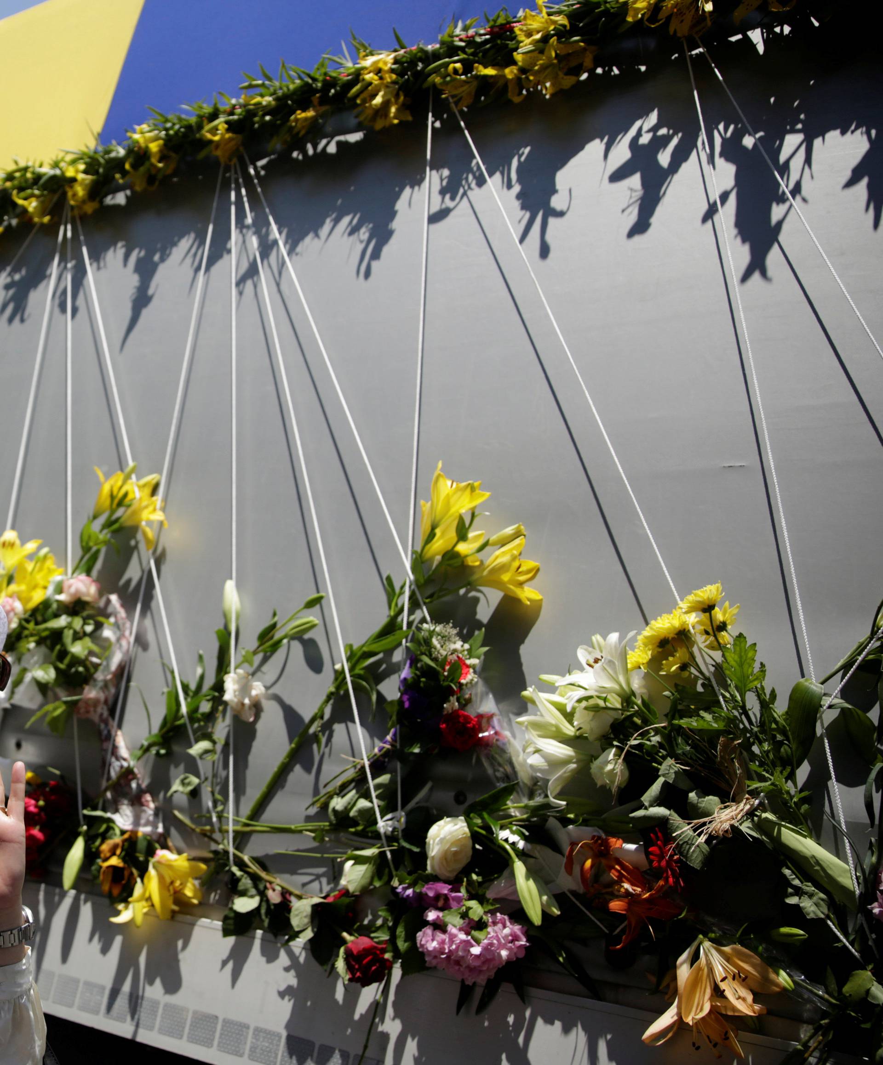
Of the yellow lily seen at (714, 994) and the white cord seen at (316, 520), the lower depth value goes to the yellow lily.
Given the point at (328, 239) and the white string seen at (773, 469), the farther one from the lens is the point at (328, 239).
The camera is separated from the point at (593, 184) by 1.90 meters.
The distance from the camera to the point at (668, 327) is 1.77 meters.
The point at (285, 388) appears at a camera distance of 2.04 meters.
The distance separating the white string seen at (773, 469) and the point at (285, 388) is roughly 0.88 meters.
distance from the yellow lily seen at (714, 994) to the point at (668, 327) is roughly 0.96 meters
